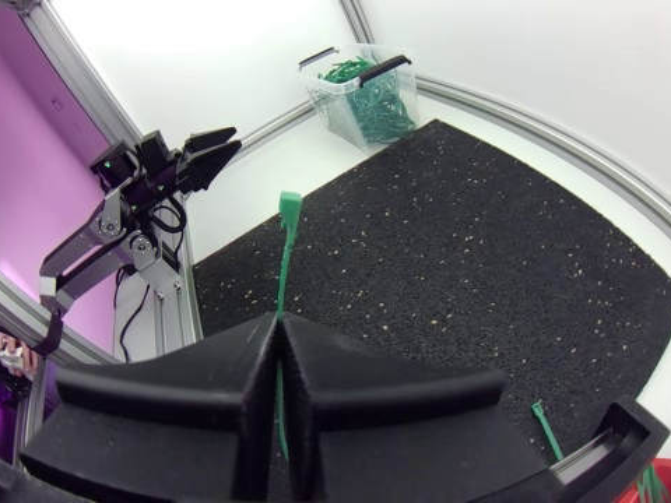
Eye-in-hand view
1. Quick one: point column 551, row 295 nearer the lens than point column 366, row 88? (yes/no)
Yes.
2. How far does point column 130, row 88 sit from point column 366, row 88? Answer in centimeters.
Roughly 60.2 cm.
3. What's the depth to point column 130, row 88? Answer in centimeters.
Roughly 61.5 cm.
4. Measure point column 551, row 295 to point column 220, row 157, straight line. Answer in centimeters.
Roughly 46.8 cm.
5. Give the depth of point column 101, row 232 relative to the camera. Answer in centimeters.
Roughly 40.2 cm.
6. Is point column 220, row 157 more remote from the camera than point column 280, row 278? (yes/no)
No.
